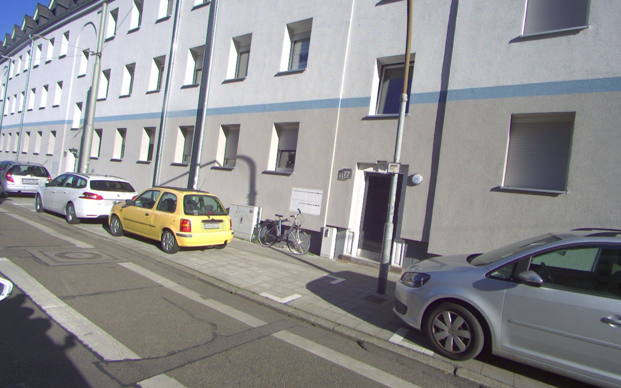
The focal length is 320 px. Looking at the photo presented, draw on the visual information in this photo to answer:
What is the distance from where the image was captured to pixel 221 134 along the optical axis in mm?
11559

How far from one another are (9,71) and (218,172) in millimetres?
30635

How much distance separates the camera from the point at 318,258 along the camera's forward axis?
8443 mm

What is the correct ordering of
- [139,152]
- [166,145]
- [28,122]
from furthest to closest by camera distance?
[28,122]
[139,152]
[166,145]

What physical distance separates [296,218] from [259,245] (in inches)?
55.5

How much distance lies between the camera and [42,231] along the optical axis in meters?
8.01

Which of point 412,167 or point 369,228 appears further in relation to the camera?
point 369,228

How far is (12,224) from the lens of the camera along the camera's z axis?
8.25m

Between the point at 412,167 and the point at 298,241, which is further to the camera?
the point at 298,241

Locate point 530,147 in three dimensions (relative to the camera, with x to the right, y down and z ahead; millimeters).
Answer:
(4561, -1104, 6649)

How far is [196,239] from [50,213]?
792 centimetres

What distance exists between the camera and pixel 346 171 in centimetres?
861

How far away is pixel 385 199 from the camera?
9.77 metres

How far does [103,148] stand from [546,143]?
60.7 ft

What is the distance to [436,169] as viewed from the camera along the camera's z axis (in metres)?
7.34

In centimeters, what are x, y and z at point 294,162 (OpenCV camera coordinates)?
(-57, -125, 1020)

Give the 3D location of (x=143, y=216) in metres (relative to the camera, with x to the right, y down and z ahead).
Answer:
(-3.98, 0.31, 7.54)

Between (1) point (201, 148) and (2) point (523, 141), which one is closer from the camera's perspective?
(2) point (523, 141)

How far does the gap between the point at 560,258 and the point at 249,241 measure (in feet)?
25.9

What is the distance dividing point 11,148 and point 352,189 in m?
30.9

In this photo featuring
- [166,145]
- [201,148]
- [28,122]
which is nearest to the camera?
[201,148]

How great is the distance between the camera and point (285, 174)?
9685mm

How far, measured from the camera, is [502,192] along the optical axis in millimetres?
6561
